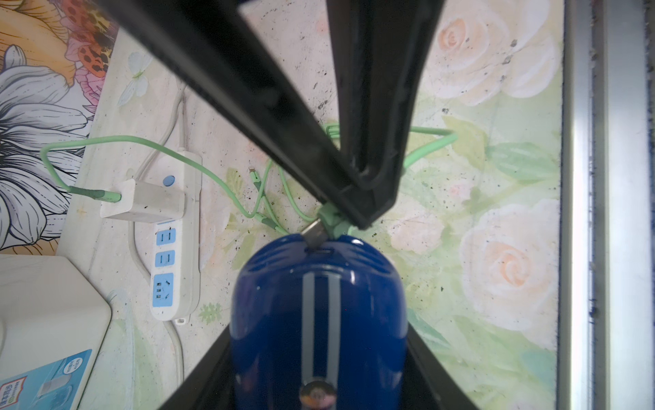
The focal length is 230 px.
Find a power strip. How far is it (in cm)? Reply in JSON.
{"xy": [174, 274], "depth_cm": 26.3}
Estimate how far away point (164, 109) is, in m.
0.38
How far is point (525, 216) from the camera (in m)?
0.18
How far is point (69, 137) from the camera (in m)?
0.47
